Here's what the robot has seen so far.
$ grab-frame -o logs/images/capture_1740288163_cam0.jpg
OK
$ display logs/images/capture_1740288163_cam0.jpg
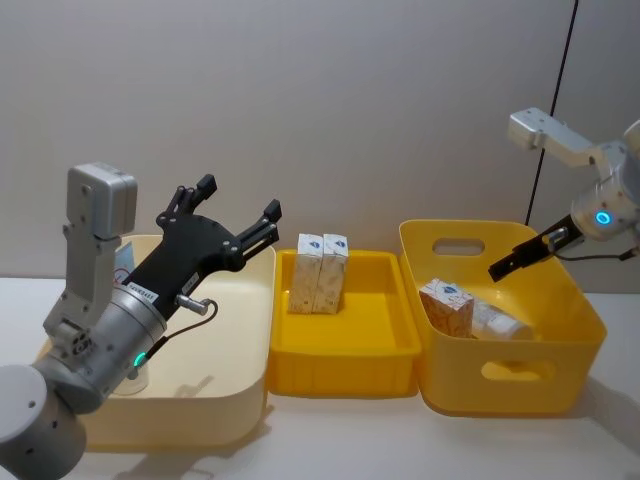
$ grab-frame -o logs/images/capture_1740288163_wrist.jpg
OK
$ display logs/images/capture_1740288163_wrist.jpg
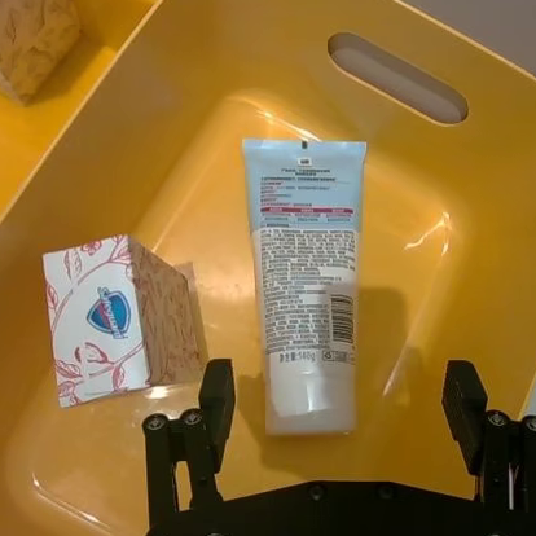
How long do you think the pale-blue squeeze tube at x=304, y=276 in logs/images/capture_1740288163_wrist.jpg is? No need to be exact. 147 mm
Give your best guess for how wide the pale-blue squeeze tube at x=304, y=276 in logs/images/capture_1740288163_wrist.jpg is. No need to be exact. 50 mm
